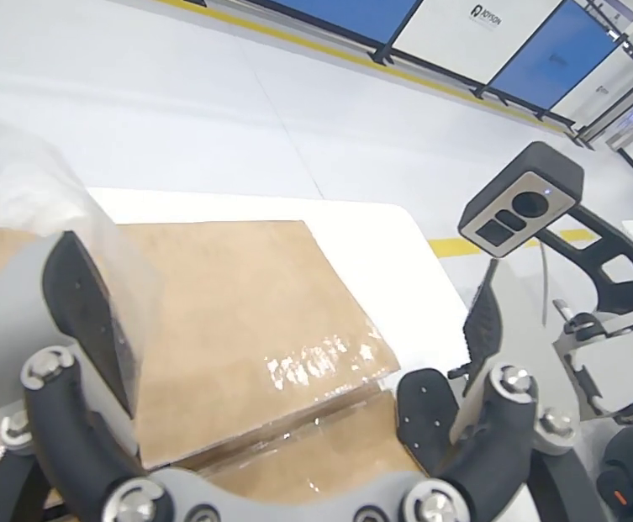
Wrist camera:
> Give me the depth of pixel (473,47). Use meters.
3.139 meters
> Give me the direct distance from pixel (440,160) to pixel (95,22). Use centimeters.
193.5 centimeters
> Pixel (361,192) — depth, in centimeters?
180.3 centimeters
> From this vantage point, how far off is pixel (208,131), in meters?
1.501 meters
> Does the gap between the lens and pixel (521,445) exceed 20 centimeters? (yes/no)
no
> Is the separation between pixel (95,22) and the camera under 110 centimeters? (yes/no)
no
